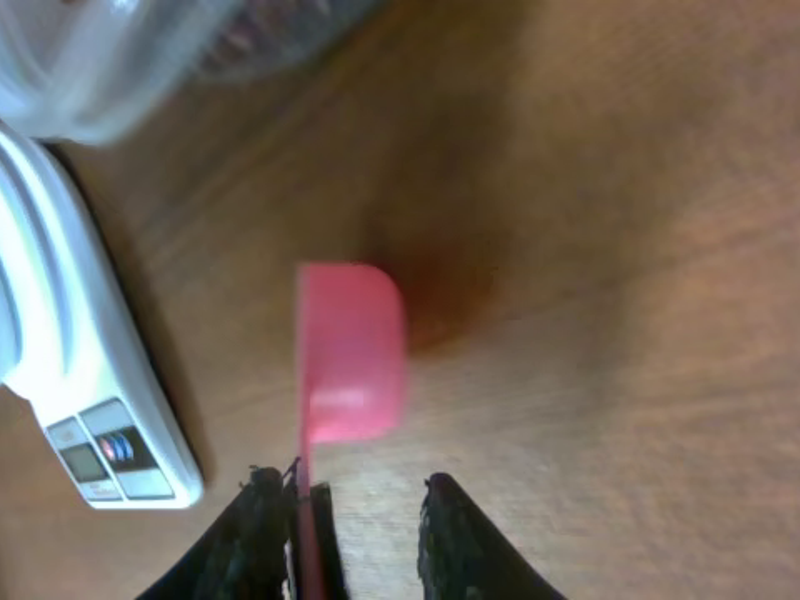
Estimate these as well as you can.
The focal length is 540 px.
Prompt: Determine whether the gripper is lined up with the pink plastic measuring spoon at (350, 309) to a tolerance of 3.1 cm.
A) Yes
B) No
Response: A

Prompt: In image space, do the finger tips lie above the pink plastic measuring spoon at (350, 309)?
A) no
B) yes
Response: A

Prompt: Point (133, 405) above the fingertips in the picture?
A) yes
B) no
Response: A

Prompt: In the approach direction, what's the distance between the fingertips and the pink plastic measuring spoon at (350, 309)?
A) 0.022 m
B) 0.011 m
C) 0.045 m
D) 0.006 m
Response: C

